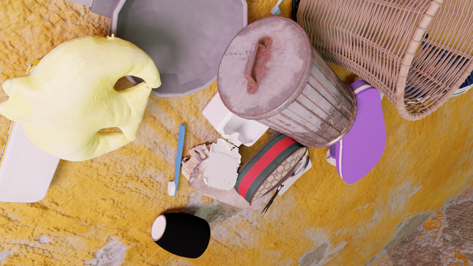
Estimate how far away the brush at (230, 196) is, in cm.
68.7
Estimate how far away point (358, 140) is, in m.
0.62
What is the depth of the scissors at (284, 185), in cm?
73.9
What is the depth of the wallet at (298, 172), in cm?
80.1
